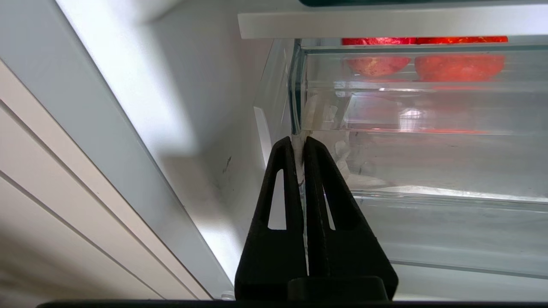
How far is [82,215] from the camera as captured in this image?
18.9cm

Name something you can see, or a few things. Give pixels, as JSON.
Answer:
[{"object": "clear plastic fridge drawer", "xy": [419, 111]}]

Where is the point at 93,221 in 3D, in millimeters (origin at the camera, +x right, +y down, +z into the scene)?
(-128, 46, 193)

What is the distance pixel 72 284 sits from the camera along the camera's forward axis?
1.055ft

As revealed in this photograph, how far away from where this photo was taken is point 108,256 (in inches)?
9.41

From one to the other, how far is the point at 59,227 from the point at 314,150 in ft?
0.693

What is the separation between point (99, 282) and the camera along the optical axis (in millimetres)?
301

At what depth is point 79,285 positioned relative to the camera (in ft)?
1.041

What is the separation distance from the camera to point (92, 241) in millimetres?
221

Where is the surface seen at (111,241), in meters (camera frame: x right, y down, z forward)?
(-0.128, 0.067, 0.215)

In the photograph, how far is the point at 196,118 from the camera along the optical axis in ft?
0.301

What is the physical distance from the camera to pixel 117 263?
9.83 inches
